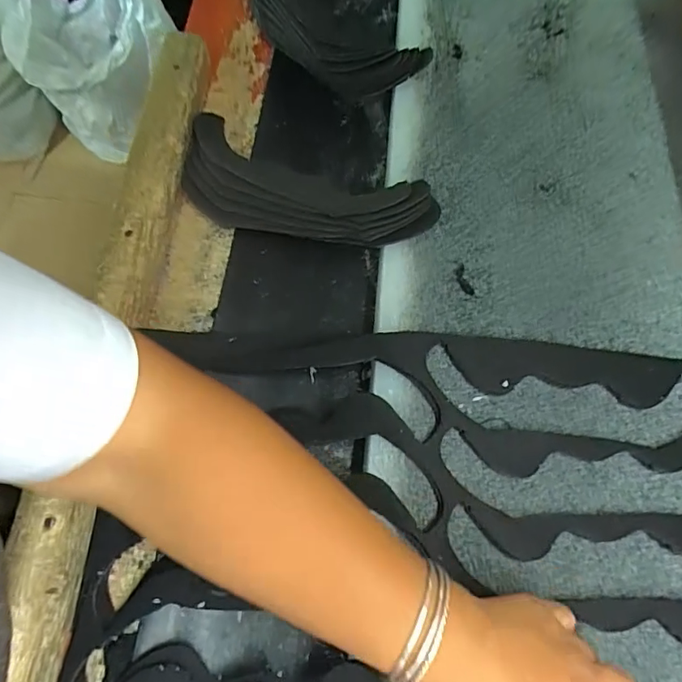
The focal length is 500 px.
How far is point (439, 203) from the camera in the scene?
1.603ft

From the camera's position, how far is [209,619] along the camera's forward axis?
0.362 meters

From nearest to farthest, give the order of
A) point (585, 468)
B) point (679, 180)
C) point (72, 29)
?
point (585, 468) → point (679, 180) → point (72, 29)

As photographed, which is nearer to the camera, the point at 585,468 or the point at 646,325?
the point at 585,468

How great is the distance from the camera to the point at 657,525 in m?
0.378

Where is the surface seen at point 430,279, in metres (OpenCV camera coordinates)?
(0.080, -0.056, 0.454)

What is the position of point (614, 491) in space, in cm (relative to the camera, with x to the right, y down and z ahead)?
(21.3, 11.7, 39.2)

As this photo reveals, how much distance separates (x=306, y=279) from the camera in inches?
18.98

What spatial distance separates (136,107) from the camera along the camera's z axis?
134.8 centimetres

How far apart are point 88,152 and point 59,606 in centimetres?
151.1

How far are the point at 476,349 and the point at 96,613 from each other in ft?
1.124

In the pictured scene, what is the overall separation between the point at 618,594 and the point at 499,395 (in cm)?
16.2

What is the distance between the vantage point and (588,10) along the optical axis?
1.982 ft

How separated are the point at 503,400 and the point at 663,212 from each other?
270 millimetres

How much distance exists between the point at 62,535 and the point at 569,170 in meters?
0.548

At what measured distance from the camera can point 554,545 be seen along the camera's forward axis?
373 millimetres

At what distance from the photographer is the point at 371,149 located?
22.09 inches

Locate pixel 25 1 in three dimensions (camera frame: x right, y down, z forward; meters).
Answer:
(-0.752, -0.810, 1.202)

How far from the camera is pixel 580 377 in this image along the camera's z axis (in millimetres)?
422

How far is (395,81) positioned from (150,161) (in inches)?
10.76

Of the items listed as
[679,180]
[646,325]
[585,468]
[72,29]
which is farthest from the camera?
[72,29]

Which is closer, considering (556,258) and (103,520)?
(103,520)

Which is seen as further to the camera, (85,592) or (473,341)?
(473,341)
